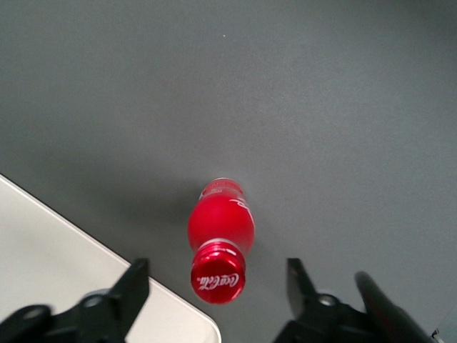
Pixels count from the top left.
Give the along-axis distance from the fingertip plane to the coke bottle @ (221,226). Use a full sentence.
The remaining forward travel before the fingers are even with the coke bottle @ (221,226) is 0.01 meters.
Compute the up-down displacement of the coke bottle @ (221,226) from the gripper's pointing axis in the gripper's frame. Use a full sentence.
The TCP, moving up or down in the tool frame to center on the coke bottle @ (221,226), needs to go 0.02 meters up.
how far in front of the tool tip is the tray @ (65,264), along the approach
Use a full sentence.
Measured along the approach axis, the fingertips are short of the tray @ (65,264) by 0.14 meters.
In which lateral direction, left or right, does the tray @ (65,264) sit relative to the gripper? Use a full sentence.
Aligning the TCP with the tray @ (65,264) requires a shift to the left.
